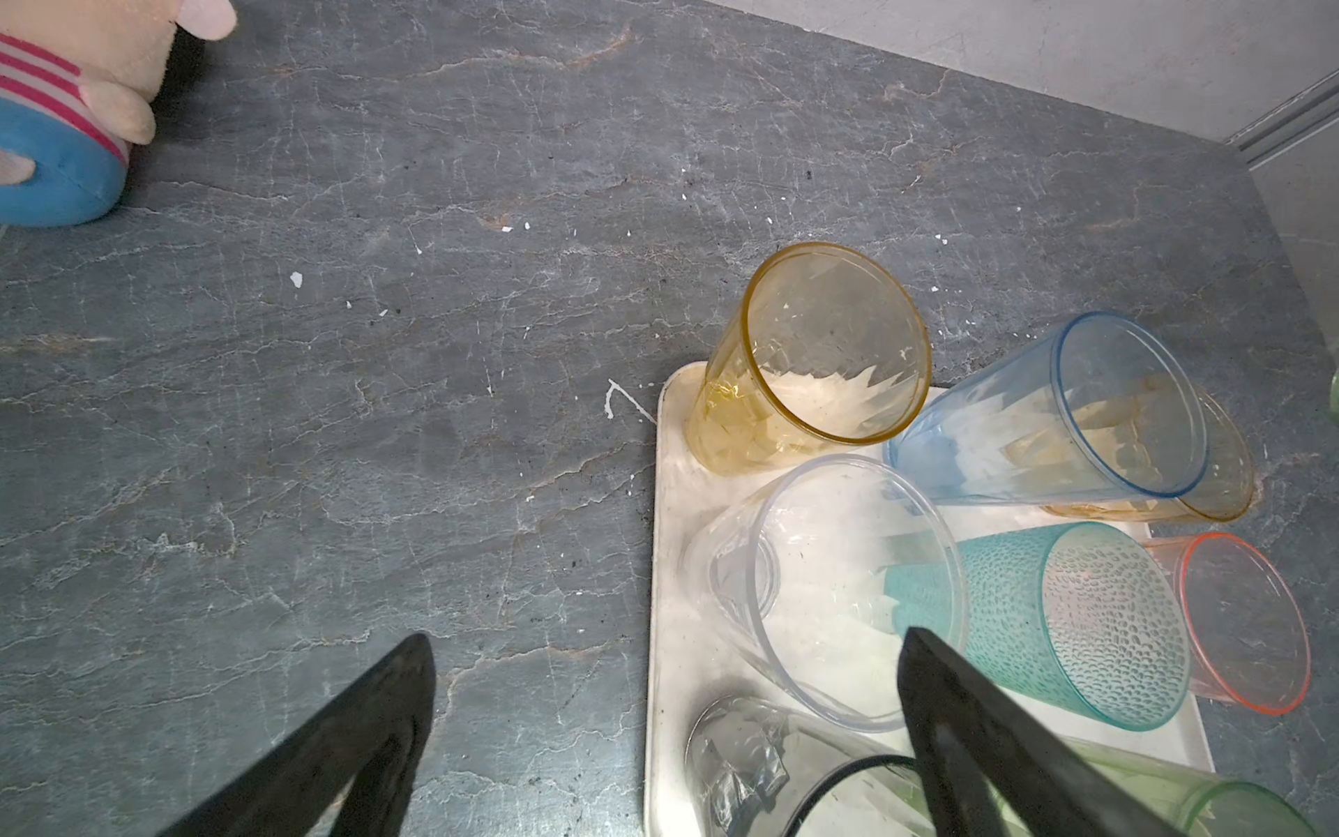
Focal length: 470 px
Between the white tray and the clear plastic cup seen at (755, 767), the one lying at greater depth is the white tray.
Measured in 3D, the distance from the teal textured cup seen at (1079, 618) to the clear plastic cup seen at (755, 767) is 15.2cm.
